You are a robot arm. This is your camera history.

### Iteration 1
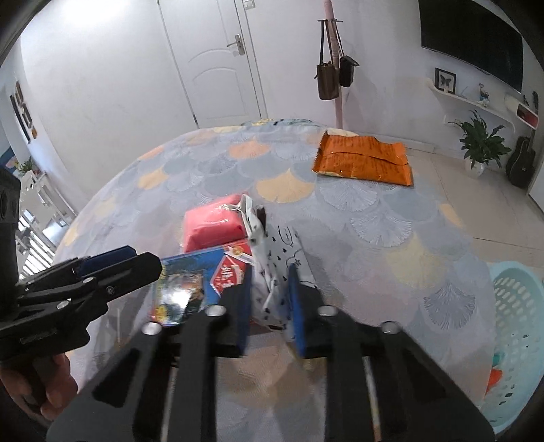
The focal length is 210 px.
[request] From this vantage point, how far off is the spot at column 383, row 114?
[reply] ~132.3 centimetres

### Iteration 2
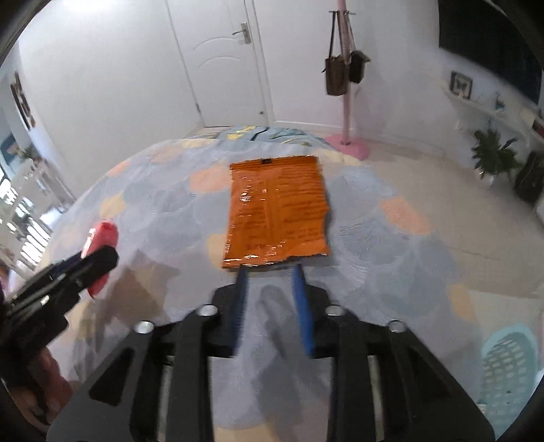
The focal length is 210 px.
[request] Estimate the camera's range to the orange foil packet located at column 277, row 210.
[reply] ~16.2 centimetres

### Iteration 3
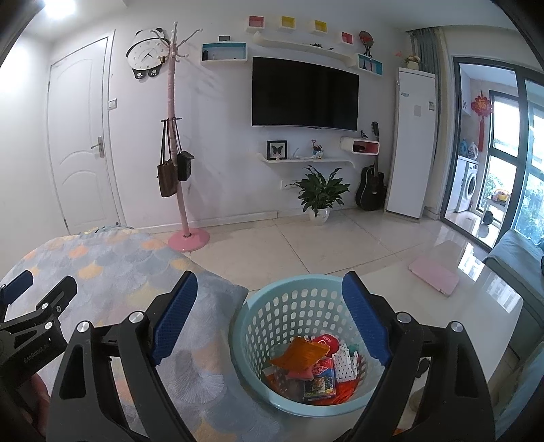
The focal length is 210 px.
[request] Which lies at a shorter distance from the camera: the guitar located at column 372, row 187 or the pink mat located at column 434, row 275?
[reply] The pink mat
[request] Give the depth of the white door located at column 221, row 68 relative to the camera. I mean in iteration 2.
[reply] ~142.1 centimetres
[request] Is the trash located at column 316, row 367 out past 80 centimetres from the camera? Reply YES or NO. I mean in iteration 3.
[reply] NO
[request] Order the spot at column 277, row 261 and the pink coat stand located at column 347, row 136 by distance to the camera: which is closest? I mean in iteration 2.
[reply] The spot at column 277, row 261
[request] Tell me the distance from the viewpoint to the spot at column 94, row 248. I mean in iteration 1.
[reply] ~19.6 centimetres
